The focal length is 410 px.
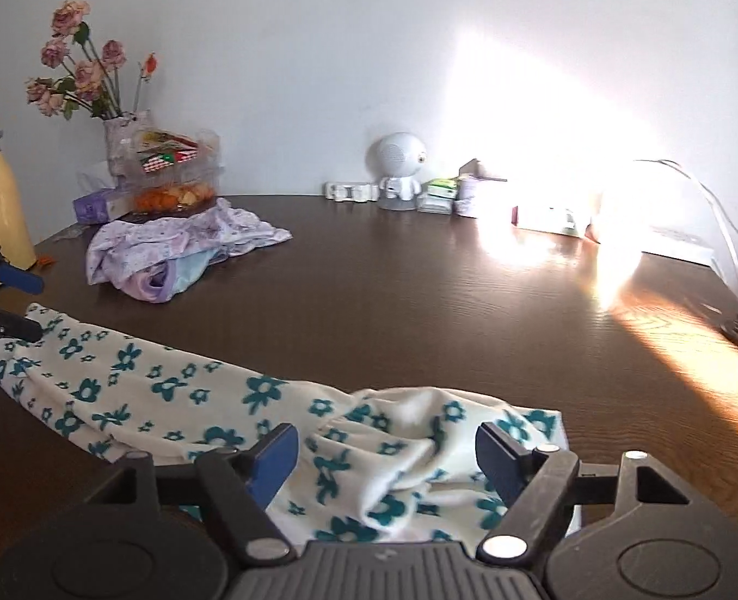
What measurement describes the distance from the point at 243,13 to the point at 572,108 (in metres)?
0.660

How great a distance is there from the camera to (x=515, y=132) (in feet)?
2.041

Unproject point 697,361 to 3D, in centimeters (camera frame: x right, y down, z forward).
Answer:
(31.3, 5.2, 29.1)

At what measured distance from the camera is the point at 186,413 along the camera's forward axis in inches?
9.48

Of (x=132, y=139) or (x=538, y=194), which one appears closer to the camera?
(x=538, y=194)

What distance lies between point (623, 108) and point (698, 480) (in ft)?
1.954

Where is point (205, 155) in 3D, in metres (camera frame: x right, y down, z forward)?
(-0.331, -0.295, 0.741)

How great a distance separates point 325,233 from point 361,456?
0.450 m

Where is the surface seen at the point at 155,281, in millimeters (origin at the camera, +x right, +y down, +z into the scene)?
(-261, -27, 449)

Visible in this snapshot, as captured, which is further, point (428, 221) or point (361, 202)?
point (361, 202)

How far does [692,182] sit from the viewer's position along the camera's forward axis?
0.511m

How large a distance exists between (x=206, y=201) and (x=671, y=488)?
0.908 meters

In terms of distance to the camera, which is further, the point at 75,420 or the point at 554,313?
the point at 554,313

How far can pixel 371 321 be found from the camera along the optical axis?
1.229ft

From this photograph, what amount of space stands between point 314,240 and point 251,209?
0.233m

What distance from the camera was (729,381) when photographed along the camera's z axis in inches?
10.22

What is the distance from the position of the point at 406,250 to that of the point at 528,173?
30.1cm

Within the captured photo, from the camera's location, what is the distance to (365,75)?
0.662 metres

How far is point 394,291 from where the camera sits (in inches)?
16.68

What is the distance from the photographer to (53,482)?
0.202 metres

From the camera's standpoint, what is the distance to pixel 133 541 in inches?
1.95

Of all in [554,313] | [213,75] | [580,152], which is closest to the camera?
[554,313]

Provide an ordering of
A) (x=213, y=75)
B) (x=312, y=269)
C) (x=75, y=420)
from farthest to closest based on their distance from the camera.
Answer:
1. (x=213, y=75)
2. (x=312, y=269)
3. (x=75, y=420)
